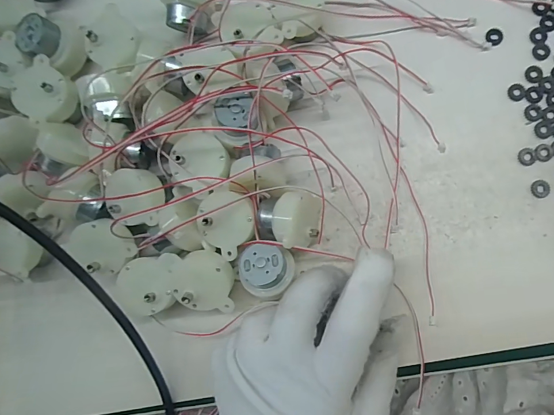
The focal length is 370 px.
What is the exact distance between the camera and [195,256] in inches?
8.55

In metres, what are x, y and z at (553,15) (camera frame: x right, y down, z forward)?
(0.171, -0.120, 0.211)

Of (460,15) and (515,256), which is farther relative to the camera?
(460,15)

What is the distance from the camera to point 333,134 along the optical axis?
0.771 ft

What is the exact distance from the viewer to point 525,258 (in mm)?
198

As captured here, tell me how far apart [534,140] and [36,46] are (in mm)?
304

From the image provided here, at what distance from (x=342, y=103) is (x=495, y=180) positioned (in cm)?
10.6

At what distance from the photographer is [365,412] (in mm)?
184

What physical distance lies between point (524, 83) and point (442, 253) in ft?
0.382

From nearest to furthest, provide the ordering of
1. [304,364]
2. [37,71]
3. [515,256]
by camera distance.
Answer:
[304,364] → [515,256] → [37,71]

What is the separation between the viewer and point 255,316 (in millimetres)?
198

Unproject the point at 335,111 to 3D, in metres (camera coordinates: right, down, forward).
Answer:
(0.038, -0.060, 0.236)

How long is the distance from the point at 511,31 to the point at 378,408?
0.778ft

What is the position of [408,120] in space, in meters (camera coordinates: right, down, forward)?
(0.083, -0.054, 0.226)

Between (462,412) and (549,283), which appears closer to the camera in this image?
(549,283)

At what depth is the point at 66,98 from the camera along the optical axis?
0.251 meters

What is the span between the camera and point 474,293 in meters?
0.203

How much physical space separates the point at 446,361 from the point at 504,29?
20.7 centimetres

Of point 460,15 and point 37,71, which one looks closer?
point 460,15

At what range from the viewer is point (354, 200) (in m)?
0.226

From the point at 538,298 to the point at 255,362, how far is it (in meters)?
0.165

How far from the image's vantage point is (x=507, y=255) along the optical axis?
0.655 feet

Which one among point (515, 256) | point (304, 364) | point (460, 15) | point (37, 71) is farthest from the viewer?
point (37, 71)
